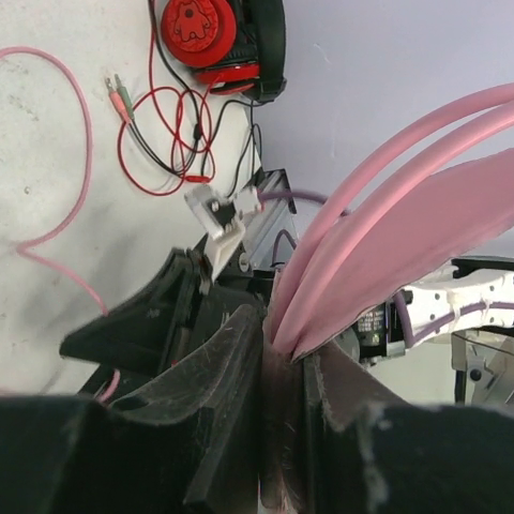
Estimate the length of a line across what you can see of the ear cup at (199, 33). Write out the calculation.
True size ≈ 8.5 cm
Edges: (161, 33), (236, 33)
Size in pixels = 236 − 161 = 75 px
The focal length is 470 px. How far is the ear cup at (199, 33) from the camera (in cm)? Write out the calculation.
Distance from the camera = focal length × true size ÷ size in pixels = 470 × 8.5 ÷ 75 = 53.3 cm
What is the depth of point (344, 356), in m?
0.100
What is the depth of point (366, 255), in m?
0.112
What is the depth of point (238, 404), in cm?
8.2
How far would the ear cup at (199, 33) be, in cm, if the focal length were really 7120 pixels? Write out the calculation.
Distance from the camera = focal length × true size ÷ size in pixels = 7120 × 8.5 ÷ 75 = 806.9 cm
